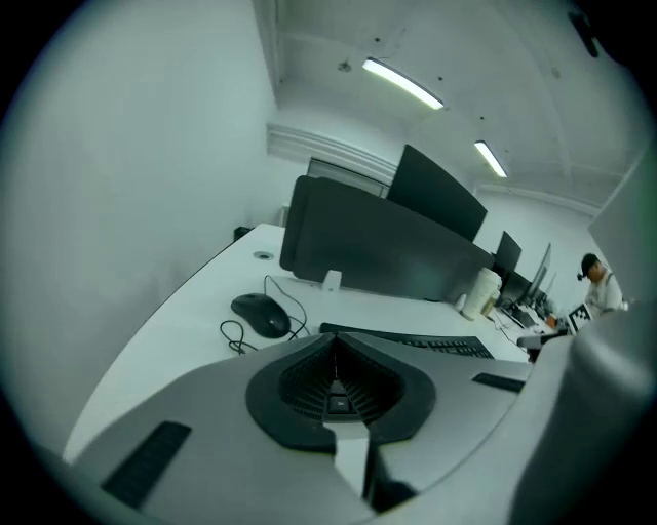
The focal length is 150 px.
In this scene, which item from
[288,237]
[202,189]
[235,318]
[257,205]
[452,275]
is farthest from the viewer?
[257,205]

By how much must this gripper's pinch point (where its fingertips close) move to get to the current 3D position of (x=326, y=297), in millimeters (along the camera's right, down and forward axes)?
(-17, 40, 243)

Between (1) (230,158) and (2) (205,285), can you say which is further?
(1) (230,158)

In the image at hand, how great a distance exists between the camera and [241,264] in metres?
0.38

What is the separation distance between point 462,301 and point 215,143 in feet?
6.71

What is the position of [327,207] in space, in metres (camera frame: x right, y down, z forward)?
(-0.006, -0.104, 0.311)

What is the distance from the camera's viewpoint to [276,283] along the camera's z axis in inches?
13.57

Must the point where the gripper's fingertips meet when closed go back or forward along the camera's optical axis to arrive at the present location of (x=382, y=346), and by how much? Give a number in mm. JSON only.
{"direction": "back", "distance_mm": 26}

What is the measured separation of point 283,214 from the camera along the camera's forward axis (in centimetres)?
291.4

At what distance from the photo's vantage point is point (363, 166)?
2944 mm

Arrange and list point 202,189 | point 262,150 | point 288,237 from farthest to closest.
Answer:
1. point 262,150
2. point 202,189
3. point 288,237

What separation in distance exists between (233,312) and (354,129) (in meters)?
3.57

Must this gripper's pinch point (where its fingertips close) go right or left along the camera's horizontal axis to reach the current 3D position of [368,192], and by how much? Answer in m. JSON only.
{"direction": "right", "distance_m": 0.071}

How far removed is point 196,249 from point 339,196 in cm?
154.1

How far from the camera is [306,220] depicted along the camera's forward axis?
31.5 cm

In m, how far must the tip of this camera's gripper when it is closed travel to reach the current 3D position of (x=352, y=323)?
0.20

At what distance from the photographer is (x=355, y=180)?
3.22 meters

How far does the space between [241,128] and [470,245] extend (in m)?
2.30

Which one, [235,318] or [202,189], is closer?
[235,318]

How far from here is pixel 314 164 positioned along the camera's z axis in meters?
2.96

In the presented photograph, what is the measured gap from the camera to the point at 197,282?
25.1 centimetres

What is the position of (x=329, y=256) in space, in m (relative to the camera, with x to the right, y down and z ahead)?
(-0.004, -0.002, 0.356)

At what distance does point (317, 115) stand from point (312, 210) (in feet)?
10.98

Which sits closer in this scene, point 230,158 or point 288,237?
point 288,237

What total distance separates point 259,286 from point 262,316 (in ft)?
0.39

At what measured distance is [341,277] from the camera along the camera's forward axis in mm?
384

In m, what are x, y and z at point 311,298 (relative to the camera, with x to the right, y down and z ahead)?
(-0.042, 0.091, 0.333)
